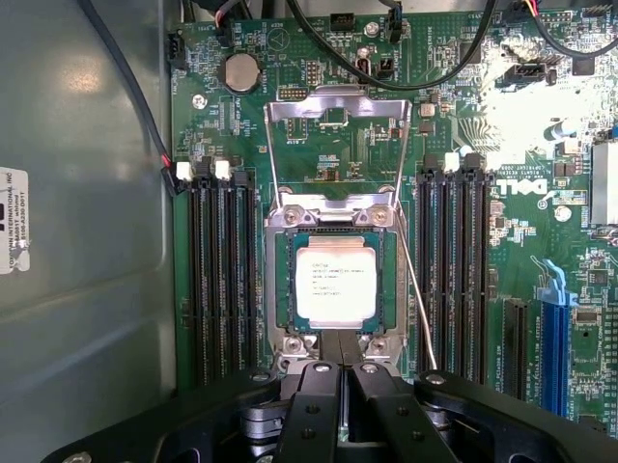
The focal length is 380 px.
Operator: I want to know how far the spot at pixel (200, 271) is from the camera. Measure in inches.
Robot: 8.3 in.
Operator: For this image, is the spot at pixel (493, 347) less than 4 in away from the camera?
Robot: No.
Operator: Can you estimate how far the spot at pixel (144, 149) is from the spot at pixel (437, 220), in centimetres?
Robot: 15.5 cm.
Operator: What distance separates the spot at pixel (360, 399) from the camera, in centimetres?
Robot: 9.8 cm.
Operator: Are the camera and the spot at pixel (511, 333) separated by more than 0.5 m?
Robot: No.
